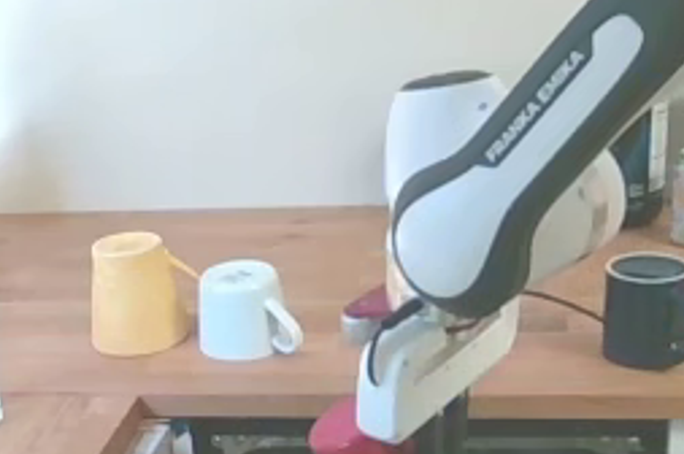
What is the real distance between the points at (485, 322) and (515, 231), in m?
0.252
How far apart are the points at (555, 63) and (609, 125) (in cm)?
4.6
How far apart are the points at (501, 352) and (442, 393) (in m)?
0.103
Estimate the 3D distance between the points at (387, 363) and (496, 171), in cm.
19.4
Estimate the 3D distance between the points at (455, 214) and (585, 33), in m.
0.129
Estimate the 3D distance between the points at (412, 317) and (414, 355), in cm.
3.0
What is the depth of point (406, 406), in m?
0.794
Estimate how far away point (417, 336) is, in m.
0.794
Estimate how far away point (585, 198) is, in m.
0.701
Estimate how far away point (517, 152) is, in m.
0.623
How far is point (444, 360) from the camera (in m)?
0.834
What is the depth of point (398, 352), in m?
0.777
